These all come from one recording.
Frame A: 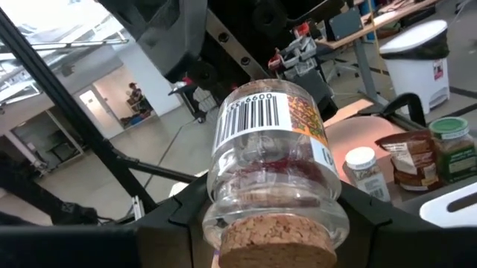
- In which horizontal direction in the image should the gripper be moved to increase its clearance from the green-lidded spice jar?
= left
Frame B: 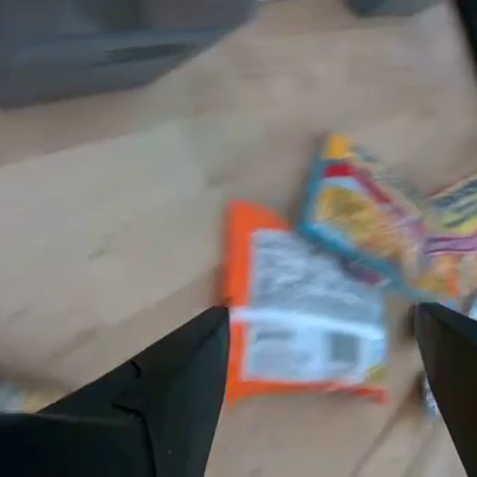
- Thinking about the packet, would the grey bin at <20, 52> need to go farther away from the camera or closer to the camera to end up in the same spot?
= farther
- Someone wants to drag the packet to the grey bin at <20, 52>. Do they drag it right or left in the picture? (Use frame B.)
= left
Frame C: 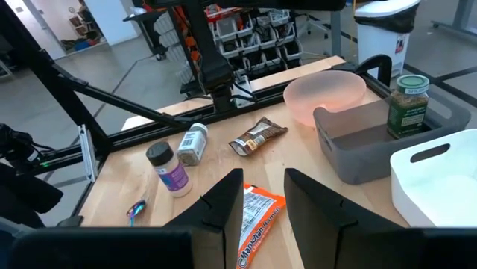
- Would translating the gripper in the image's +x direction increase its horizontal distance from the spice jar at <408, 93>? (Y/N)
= N
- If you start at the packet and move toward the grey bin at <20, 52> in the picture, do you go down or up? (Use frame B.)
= up
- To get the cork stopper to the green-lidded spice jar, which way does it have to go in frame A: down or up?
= up
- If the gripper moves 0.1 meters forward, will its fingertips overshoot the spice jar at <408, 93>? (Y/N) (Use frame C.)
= N
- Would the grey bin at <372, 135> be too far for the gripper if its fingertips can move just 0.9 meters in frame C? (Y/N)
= N
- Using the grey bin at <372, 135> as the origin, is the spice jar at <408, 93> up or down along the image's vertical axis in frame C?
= up
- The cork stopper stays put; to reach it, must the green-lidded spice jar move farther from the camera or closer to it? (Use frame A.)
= closer
